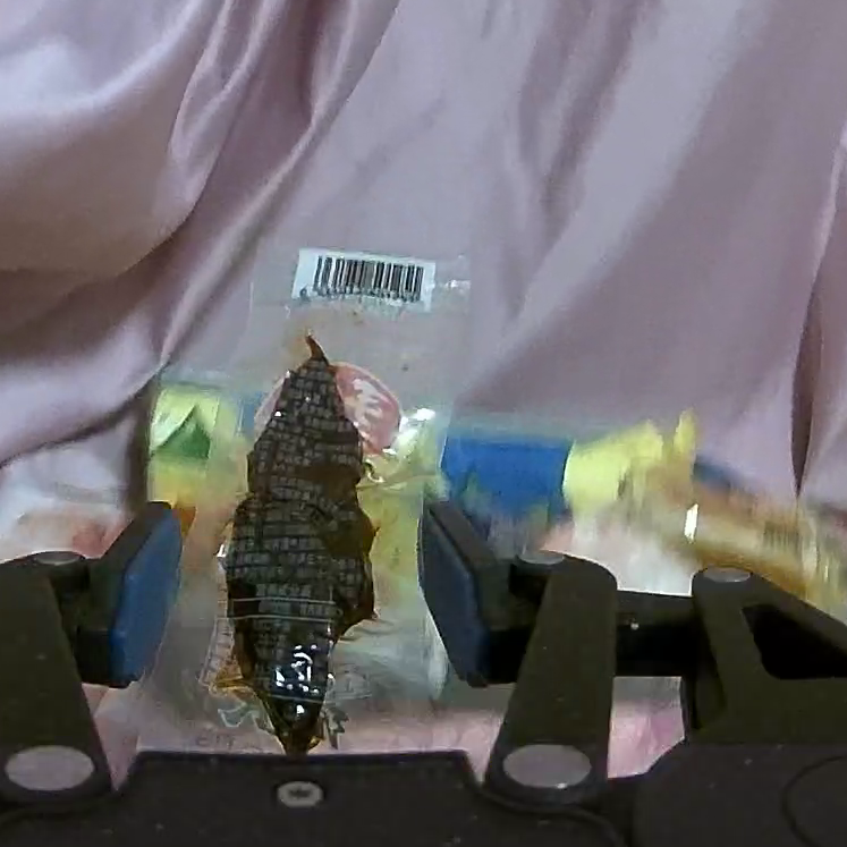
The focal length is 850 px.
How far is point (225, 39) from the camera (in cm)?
40.1
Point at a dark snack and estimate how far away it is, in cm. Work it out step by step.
Location: (299, 549)
Edge pixels: (228, 547), (370, 544)
Size in the image = √((370 - 228)² + (547 - 544)²) = 142 px
Real size ≈ 2.5 cm
Distance from the camera = focal length · real size / size in the image = 850 · 2.5 / 142 = 15.0 cm
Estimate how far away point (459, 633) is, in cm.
11.0
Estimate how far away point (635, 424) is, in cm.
65.4
